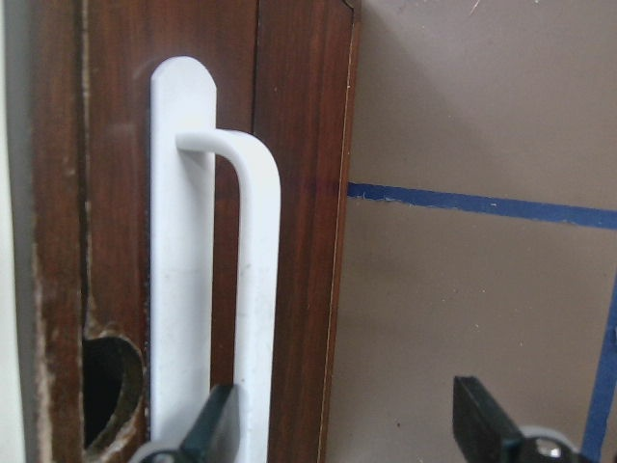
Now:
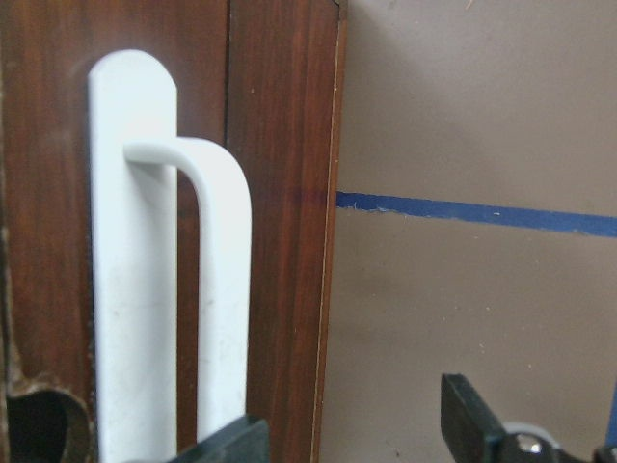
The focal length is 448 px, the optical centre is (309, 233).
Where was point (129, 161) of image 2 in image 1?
[179, 149]
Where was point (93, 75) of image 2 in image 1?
[155, 78]
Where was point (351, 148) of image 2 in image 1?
[361, 141]
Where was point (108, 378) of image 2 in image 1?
[159, 330]
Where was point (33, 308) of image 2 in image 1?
[105, 267]
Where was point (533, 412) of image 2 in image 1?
[524, 385]
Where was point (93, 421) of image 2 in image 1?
[146, 366]
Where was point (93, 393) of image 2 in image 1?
[146, 342]
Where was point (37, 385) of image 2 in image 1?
[106, 331]
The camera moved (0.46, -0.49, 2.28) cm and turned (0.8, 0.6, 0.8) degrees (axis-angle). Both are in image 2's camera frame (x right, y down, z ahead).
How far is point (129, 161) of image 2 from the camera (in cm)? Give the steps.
Same point in image 1: (179, 149)
Lens distortion: small
Corrected for the turn = (179, 149) rotated by (-0.8, -0.6, -0.8) degrees = (173, 157)
Parallax in x = 173 - 129 = 44 px
Pixels from centre = 173 - 309 = -136 px
Depth = (focal length * move right - pixels from centre * move ahead) / parallax = (448 * 0.46 - (-136) * 2.28) / 44 = (206.08 - (-310.08)) / 44 = 516.16 / 44 = 11.7 cm
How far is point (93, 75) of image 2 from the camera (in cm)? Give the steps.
Same point in image 1: (155, 78)
Lens distortion: small
Corrected for the turn = (155, 78) rotated by (-0.8, -0.6, -0.8) degrees = (148, 87)
Parallax in x = 148 - 93 = 55 px
Pixels from centre = 148 - 309 = -161 px
Depth = (focal length * move right - pixels from centre * move ahead) / parallax = (448 * 0.46 - (-161) * 2.28) / 55 = (206.08 - (-367.08)) / 55 = 573.16 / 55 = 10.4 cm
